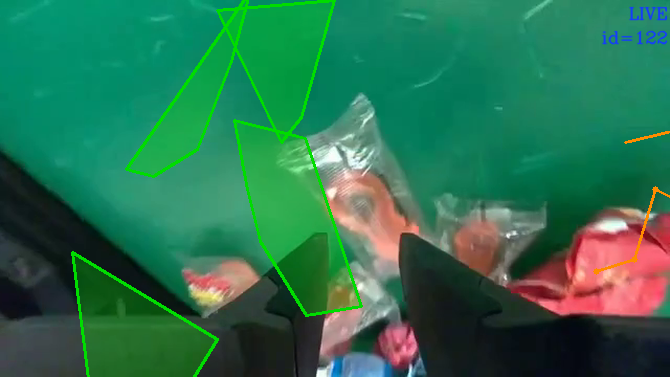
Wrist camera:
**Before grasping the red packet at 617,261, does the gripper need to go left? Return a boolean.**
False

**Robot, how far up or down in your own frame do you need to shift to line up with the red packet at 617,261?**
1.1 cm down.

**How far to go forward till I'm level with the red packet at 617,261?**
1.1 cm.

